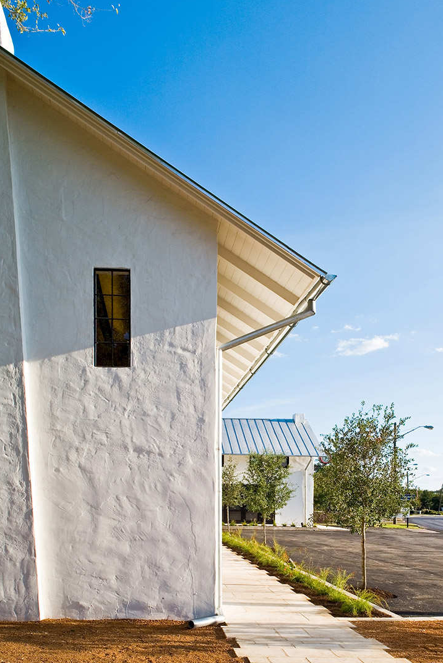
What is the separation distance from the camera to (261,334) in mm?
7754

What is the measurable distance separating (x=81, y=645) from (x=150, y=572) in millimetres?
1314

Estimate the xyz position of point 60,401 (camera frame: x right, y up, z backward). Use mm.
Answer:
(-2107, -921, -7026)

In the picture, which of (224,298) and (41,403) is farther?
(224,298)

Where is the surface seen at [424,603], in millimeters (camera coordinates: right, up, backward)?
(3822, -5126, -10032)

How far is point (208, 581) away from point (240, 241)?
459 cm

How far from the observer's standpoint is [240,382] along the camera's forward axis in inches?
592

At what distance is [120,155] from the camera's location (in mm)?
7421

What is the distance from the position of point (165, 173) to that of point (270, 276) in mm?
2217

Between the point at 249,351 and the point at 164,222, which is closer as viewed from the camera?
the point at 164,222

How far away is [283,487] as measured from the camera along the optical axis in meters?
20.6

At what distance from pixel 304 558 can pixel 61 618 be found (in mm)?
10828

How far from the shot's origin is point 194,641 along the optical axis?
609cm

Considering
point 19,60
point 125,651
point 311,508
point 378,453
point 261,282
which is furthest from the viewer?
point 311,508

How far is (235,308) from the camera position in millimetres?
10194

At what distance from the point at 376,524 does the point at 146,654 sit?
628cm

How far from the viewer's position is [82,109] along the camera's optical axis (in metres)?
6.89

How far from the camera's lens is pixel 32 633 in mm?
6045

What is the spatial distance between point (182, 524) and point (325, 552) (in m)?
13.1

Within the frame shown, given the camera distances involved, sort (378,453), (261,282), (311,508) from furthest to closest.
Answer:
(311,508)
(378,453)
(261,282)

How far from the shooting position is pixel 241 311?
10295 mm

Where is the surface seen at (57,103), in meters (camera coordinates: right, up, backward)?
(-2.17, 3.02, -7.04)

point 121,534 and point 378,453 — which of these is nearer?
point 121,534
